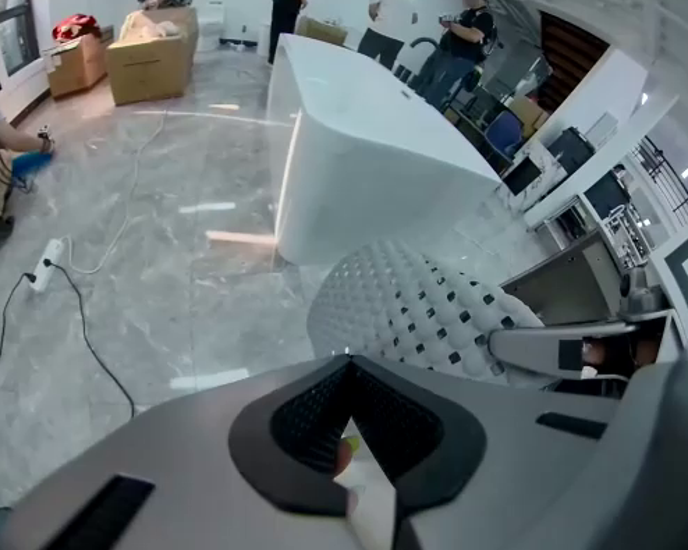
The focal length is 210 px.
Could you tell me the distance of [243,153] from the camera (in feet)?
3.286

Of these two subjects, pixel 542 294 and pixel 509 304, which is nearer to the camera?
pixel 509 304

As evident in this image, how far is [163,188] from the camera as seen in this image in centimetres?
74.8

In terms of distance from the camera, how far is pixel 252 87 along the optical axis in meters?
1.397

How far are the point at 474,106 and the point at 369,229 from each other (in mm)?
3450

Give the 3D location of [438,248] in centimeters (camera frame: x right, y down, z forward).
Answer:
(57.4, -15.5, 120.7)

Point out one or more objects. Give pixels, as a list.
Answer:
- mat (412, 302)

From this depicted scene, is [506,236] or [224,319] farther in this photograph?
[506,236]

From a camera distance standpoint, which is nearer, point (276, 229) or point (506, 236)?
point (276, 229)

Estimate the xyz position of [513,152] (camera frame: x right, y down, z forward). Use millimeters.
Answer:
(2057, -1439, 1855)

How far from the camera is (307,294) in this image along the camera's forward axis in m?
0.803

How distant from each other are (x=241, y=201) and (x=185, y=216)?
253 mm

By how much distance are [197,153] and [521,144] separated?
11.047ft

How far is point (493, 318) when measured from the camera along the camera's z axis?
15.4 centimetres

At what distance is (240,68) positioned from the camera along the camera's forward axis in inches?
60.49

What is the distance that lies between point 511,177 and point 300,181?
262.6cm

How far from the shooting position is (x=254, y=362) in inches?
25.14

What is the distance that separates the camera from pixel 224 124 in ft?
3.475
